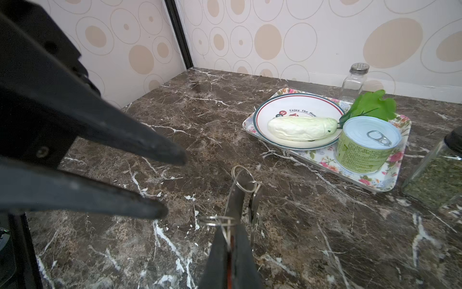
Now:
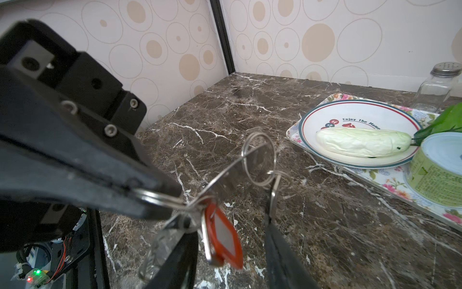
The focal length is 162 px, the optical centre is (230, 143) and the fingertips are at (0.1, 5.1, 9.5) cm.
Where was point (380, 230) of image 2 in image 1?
[318, 198]
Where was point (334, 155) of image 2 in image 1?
[282, 141]
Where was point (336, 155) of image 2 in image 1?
[284, 141]
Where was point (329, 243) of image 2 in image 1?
[279, 217]
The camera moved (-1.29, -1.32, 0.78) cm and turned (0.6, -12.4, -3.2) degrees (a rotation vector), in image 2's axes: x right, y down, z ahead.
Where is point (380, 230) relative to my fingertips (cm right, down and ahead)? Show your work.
Same point in image 1: (318, 198)
Lens distortion: small, but non-square pixels can throw off triangulation
Estimated depth ≈ 22.0 cm
Right of the camera ≈ 20.5 cm
Down from the camera ≈ 11.0 cm
From the fingertips = (right, down, depth) - fingertips = (20.5, 11.0, 22.0) - (0.1, 5.1, 9.5) = (20.4, 5.9, 12.5) cm
Between the fingers? no
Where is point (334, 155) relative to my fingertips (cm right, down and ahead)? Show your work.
Same point in image 1: (282, 141)
Lens distortion: small
Without the rotation = (282, 141) rotated by (-0.6, 12.4, 3.2) degrees = (324, 147)
Shift in x = 324 - 334 = -10 px
Pixels from centre = 324 - 230 = 94 px
Depth = (focal length * move right - pixels from centre * move ahead) / shift = (162 * (-1.29) - 94 * 0.78) / (-10) = (-208.98 - 73.32) / (-10) = -282.3 / (-10) = 28.2 cm
Right of the camera = (x - centre x) * depth / focal length = (334 - 230) * 28.2 / 162 = 18.1 cm
Down from the camera = (y - centre y) * depth / focal length = (155 - 143) * 28.2 / 162 = 2.1 cm
From the fingertips = (right, down, depth) - fingertips = (18.1, 2.1, 28.2) - (0.1, 5.1, 9.5) = (18.0, -3.0, 18.7) cm
Between the fingers? no
